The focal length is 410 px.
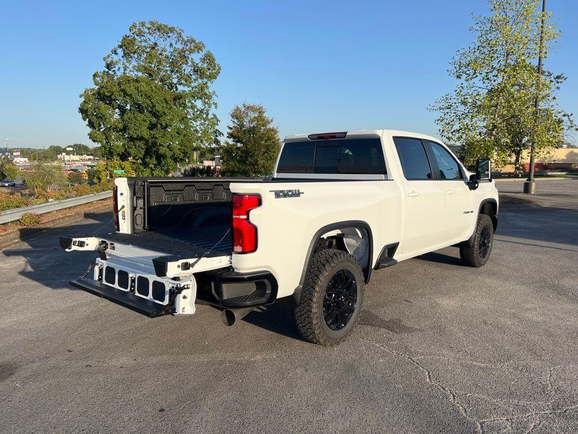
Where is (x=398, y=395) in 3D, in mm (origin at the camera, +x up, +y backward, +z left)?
(-1293, -2965, -795)

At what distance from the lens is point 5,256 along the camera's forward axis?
7.49 m

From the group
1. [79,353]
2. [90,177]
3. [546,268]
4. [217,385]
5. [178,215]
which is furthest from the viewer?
[90,177]

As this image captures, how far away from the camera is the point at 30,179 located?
29.5 m

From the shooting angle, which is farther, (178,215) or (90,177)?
(90,177)

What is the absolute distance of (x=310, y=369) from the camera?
131 inches

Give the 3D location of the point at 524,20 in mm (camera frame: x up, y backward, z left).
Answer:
(7010, -14594, -8378)

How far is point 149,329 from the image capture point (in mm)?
4188

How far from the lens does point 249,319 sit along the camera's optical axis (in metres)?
4.41

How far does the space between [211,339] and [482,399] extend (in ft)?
7.77

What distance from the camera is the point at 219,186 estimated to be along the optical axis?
17.3 ft

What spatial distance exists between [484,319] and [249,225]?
2979 millimetres

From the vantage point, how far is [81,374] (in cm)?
332

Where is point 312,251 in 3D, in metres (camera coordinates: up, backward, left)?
(-0.30, -3.57, -0.21)

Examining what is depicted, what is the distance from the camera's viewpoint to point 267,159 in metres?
25.0

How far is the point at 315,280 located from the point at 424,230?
82.9 inches

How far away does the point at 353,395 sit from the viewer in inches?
117

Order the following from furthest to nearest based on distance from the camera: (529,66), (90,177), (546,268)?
(90,177)
(529,66)
(546,268)

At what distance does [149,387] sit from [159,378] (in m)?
0.14

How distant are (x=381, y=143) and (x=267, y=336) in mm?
2431

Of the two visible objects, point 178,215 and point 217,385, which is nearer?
point 217,385

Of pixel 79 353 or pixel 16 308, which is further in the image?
pixel 16 308

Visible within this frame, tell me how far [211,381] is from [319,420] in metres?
0.95
